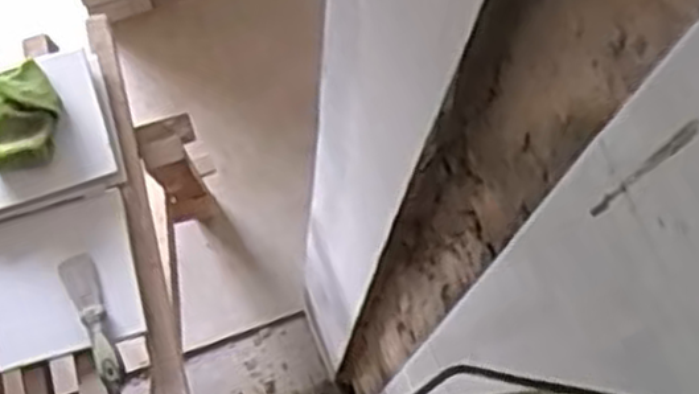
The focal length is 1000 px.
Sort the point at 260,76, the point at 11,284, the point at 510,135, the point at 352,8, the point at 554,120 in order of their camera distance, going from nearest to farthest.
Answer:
the point at 554,120, the point at 510,135, the point at 352,8, the point at 11,284, the point at 260,76

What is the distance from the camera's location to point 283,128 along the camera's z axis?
2.295 m

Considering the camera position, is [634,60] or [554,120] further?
[554,120]

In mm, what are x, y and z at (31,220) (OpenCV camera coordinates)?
(-417, 30, 1286)

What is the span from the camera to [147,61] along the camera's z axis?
87.89 inches

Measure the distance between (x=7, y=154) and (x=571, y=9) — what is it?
3.166 feet

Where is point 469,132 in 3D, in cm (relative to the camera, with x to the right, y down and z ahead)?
(8.3, -4.6, 70.2)

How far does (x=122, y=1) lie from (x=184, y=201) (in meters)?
0.580

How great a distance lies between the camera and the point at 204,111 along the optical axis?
2.260 meters

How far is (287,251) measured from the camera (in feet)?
7.606

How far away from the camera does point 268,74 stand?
232.5 cm

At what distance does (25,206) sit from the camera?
1.282 m

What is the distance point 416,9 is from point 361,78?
0.158m

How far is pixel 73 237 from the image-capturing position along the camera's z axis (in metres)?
1.286

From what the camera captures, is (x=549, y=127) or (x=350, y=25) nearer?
(x=549, y=127)

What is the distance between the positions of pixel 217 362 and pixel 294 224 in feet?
1.220

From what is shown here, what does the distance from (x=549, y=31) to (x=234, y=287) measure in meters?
1.655

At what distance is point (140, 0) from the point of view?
2226 mm

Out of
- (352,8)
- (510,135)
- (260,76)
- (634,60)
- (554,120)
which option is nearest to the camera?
(634,60)

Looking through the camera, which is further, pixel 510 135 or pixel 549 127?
pixel 510 135

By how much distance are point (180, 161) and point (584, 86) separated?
975mm

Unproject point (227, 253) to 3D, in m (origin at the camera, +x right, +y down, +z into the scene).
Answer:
(-0.258, 0.117, 2.111)

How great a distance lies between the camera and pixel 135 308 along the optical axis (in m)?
1.283
